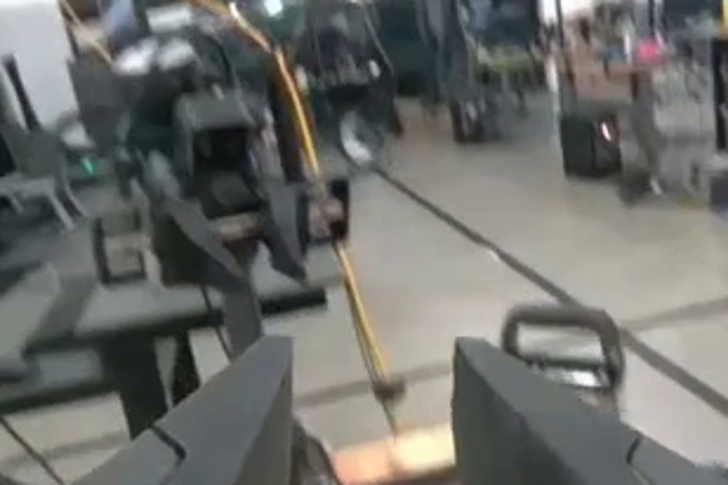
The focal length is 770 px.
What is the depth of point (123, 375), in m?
1.28
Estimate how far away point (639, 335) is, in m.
3.11
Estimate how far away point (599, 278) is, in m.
3.81
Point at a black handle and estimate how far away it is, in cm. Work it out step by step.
Position in the image: (561, 316)
Edges: (506, 315), (624, 358)
Size in the image = sqrt((624 - 506)^2 + (358 - 315)^2) = 126 px
True size: about 11.2 cm
Depth = focal length * true size / size in the image = 770 * 11.2 / 126 = 68.4 cm
